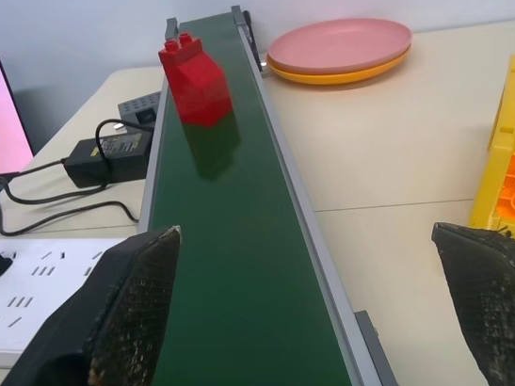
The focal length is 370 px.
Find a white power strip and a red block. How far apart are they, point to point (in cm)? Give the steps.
White power strip: pixel (48, 269), depth ≈ 26.3 cm
Red block: pixel (197, 79), depth ≈ 28.6 cm
Offset in the image plane ≈ 17.6 cm
Depth offset = 28.6 - 26.3 = 2.3 cm
Distance = sqrt(offset in the image plane^2 + depth offset^2) = sqrt(17.6^2 + 2.3^2) = 17.7 cm
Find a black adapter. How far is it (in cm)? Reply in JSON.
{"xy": [125, 150], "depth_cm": 37.2}
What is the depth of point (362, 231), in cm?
27.4
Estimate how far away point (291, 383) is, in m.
0.135
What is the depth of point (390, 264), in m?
0.246
